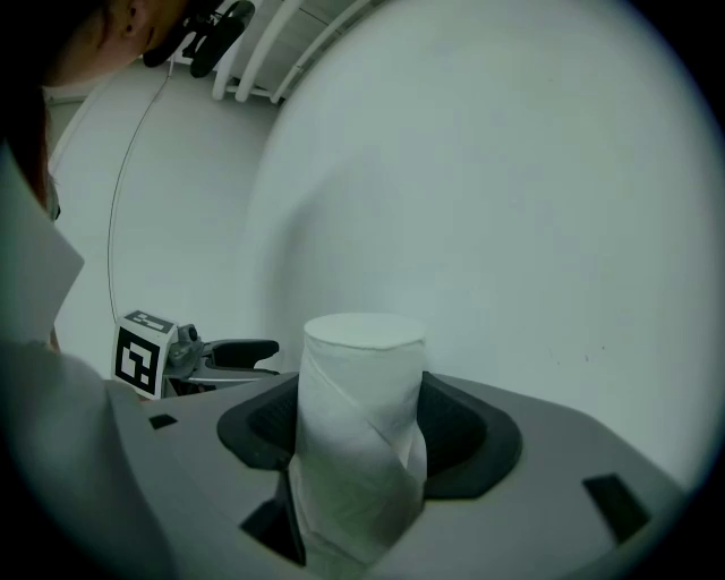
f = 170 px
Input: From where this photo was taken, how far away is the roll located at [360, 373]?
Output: 2.4 in.
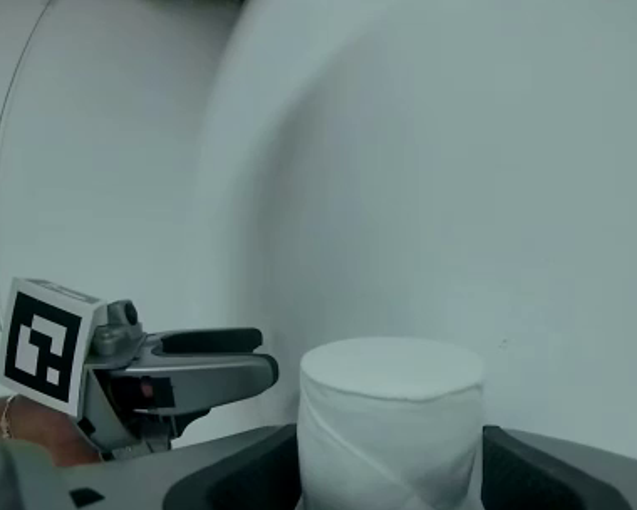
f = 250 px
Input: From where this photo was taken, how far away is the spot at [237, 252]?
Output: 15.7 in.
